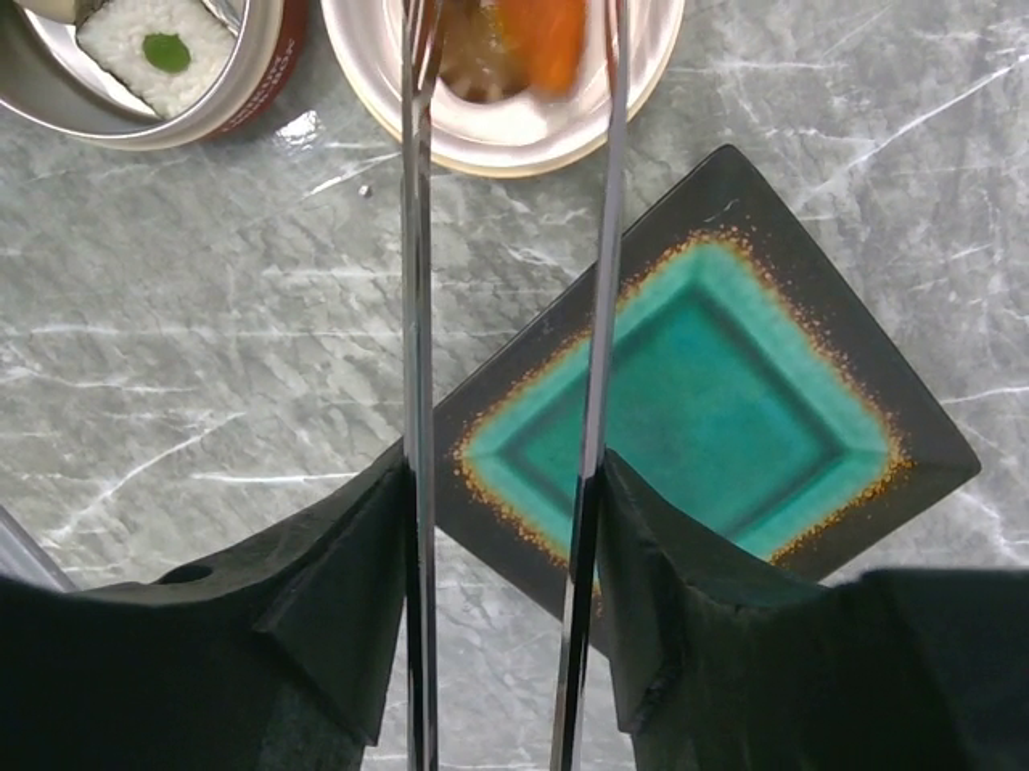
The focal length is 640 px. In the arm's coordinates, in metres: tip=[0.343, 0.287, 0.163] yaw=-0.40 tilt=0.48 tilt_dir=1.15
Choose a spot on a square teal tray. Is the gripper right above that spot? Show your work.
Square teal tray: at (769, 410)
Where the gripper would land: (514, 296)
Offset right in the picture ≈ 0.119 m
Offset up in the picture ≈ -0.053 m
Picture right, in the arm's axes = (cos(yaw), sin(yaw)) = (cos(-0.40), sin(-0.40)) = (0.921, -0.389)
Picture up, in the arm's axes = (-sin(yaw), cos(yaw)) = (0.389, 0.921)
Move = offset right × picture right + offset up × picture up = 0.119 × (0.921, -0.389) + (-0.053) × (0.389, 0.921) = (0.089, -0.095) m
New position = tip + move = (0.343, 0.287) + (0.089, -0.095) = (0.432, 0.192) m
Distance to move = √(0.089² + (-0.095)²) = 0.130 m
Lined up (within 0.02 m)? 0.130 ≥ 0.02, so no
